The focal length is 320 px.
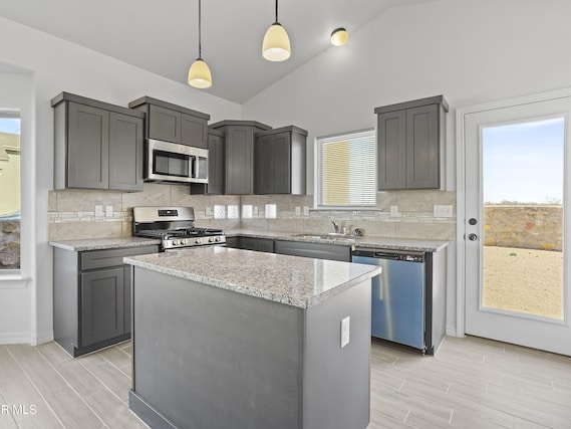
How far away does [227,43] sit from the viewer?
384 centimetres

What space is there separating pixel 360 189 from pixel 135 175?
8.54 feet

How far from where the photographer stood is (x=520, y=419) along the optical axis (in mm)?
1915

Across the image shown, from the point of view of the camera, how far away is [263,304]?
1.34 m

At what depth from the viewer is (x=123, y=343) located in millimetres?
3071

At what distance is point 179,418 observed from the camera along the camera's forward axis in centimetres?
171

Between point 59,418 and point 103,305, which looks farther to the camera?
point 103,305

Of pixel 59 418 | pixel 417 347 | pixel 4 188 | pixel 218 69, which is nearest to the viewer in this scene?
pixel 59 418

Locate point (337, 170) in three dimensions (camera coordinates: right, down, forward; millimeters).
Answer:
(689, -582, 4241)

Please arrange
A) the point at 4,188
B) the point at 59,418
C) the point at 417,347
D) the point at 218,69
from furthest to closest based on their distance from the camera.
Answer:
the point at 218,69
the point at 4,188
the point at 417,347
the point at 59,418

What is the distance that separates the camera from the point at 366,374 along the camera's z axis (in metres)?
1.73

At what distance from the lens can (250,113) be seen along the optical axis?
5.18 metres

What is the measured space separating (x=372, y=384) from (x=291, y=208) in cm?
274

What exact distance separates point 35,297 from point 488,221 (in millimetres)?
4388

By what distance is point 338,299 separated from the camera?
1.45 m

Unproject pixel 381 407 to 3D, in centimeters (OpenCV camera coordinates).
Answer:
(61, 122, 204)

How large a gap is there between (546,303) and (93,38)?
497 centimetres

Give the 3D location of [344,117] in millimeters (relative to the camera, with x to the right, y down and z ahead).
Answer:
(755, -1239, 4095)

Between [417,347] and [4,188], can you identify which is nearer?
[417,347]

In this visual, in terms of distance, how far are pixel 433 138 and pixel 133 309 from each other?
2.89 m

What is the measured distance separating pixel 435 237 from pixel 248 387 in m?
2.68

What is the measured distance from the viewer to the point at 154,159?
3557 mm
